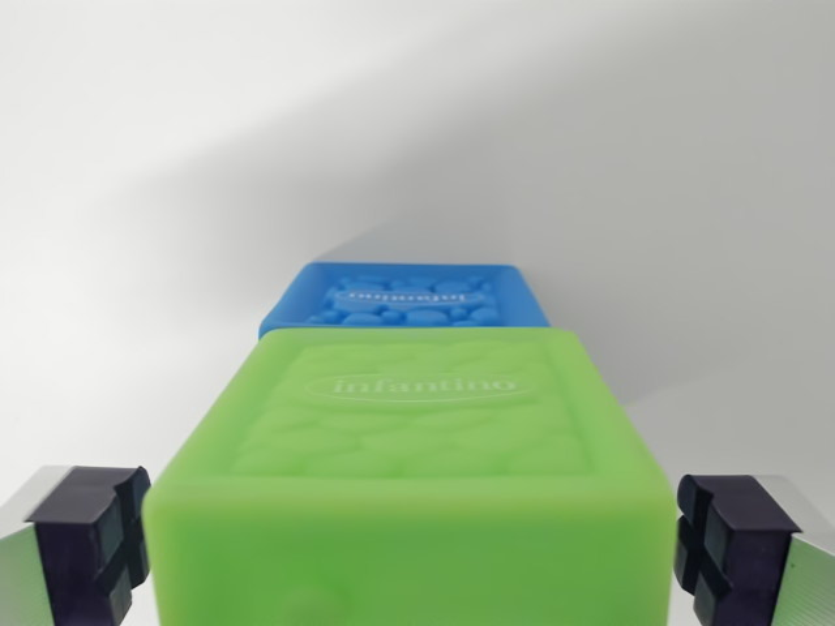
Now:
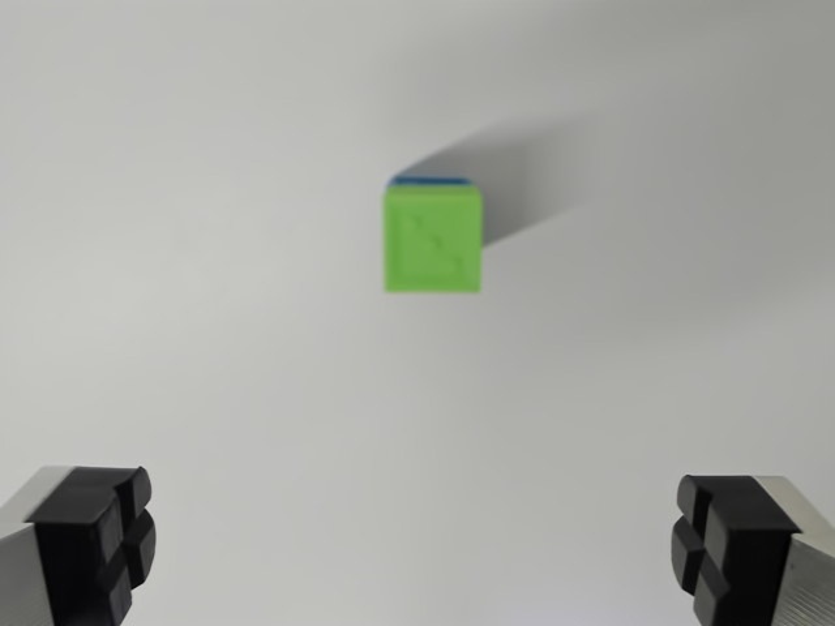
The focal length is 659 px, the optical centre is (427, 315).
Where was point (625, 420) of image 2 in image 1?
out of view
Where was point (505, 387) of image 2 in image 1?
out of view
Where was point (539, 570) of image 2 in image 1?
out of view
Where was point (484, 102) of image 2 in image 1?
[566, 51]
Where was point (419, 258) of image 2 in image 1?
out of view
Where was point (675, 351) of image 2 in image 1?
out of view
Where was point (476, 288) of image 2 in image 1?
out of view
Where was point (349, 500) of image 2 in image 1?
out of view
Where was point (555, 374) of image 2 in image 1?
out of view
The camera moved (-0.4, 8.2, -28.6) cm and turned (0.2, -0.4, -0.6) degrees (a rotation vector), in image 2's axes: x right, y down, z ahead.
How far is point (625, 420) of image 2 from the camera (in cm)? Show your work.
In image 1: out of view, so can't triangulate
Depth by eye ~ 50.0 cm
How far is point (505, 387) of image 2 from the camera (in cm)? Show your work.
In image 1: out of view, so can't triangulate
Depth by eye ~ 49.4 cm
